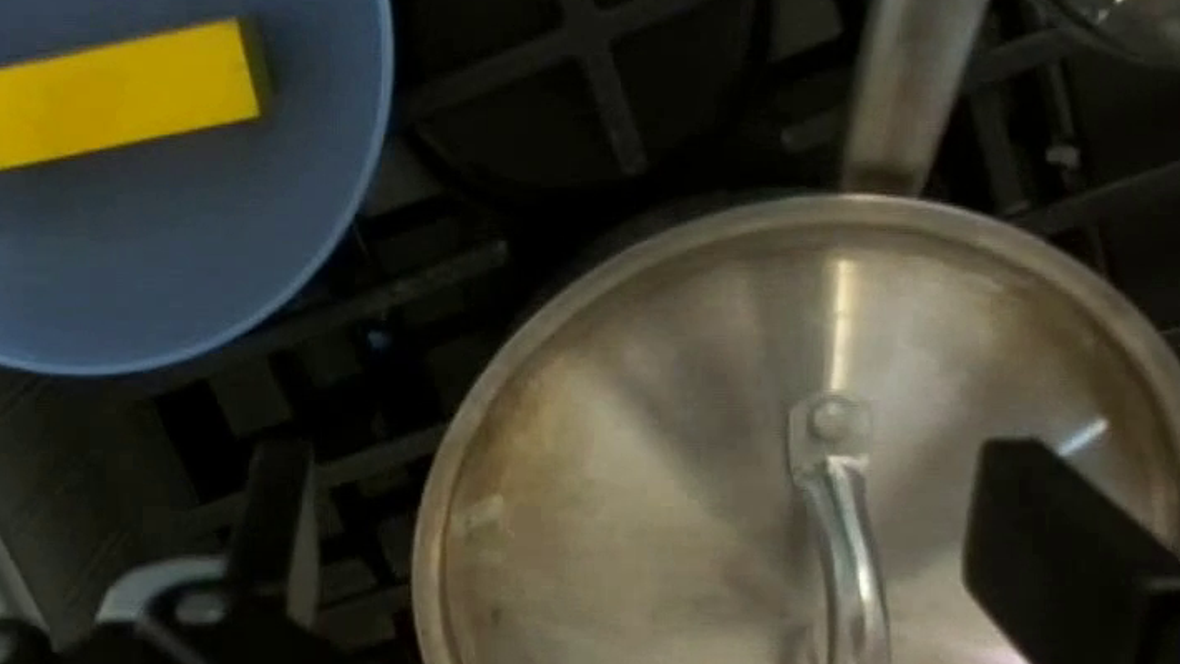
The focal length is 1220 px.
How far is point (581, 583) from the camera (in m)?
0.32
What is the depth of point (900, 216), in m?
0.27
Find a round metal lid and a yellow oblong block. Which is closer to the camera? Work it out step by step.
Round metal lid: pixel (707, 475), depth ≈ 30.4 cm
Yellow oblong block: pixel (113, 93), depth ≈ 33.8 cm
Compare the depths: 30.4 < 33.8
Closer: round metal lid
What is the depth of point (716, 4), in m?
0.35
